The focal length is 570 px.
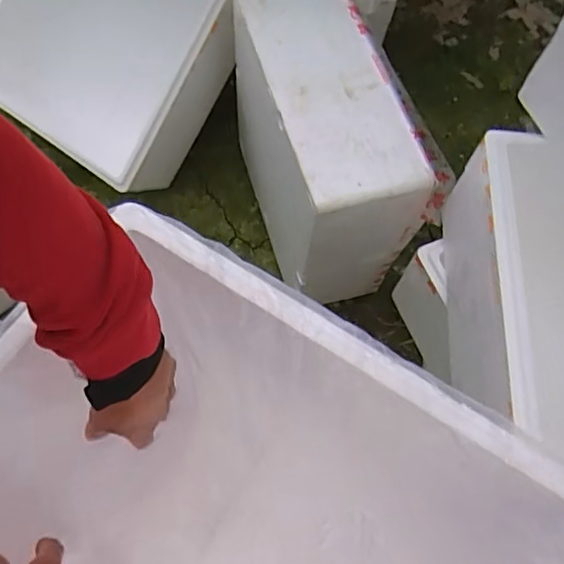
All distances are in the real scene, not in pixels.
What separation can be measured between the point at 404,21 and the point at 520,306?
121.0 cm

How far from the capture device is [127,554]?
0.54 meters

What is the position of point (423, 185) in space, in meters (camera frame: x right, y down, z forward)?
(0.214, -0.147, 0.862)

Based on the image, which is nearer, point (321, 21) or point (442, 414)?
point (442, 414)

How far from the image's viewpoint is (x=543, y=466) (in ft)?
1.38

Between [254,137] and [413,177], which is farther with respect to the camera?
[254,137]

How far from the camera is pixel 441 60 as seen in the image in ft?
5.21

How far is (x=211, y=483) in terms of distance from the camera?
54.7cm

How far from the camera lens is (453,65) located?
158.7 centimetres

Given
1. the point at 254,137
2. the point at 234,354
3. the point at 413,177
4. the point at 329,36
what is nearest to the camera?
the point at 234,354

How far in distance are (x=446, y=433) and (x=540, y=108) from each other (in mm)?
504

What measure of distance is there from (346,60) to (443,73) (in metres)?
0.74

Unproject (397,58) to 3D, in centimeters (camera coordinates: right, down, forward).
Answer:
(32.0, -62.0, 156.2)

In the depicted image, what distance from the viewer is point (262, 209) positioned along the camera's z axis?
1.32 m

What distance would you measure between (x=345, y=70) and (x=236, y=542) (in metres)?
0.72

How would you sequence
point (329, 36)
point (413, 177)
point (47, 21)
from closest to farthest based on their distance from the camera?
point (413, 177), point (329, 36), point (47, 21)

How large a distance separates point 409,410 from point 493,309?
0.33 metres

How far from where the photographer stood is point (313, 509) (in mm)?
525

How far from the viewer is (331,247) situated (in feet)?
3.19

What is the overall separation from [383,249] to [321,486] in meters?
0.60

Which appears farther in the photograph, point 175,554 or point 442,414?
point 175,554

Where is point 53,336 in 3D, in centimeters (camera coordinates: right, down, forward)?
(-14.2, 3.4, 35.6)

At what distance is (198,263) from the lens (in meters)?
0.47
